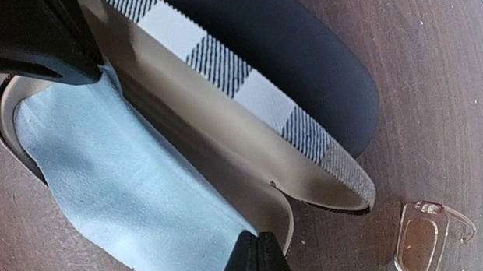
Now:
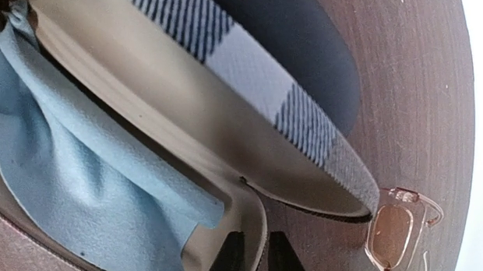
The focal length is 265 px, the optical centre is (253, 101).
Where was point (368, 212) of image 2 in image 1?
[368, 205]
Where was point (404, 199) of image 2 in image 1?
[429, 211]
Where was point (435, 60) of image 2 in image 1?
[460, 77]
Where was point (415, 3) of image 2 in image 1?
[436, 23]
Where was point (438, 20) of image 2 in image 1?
[461, 37]
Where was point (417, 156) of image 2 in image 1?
[447, 171]
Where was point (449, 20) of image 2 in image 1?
[474, 36]
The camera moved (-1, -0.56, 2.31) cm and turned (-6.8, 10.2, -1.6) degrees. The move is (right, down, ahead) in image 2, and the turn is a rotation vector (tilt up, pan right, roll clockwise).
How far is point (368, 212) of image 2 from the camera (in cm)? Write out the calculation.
In image 1: (368, 205)
Lens distortion: too large to triangulate
Depth by eye ≈ 6.6 cm
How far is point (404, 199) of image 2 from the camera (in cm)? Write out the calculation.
In image 1: (429, 211)
Lens distortion: too large to triangulate
Depth by eye ≈ 15.7 cm
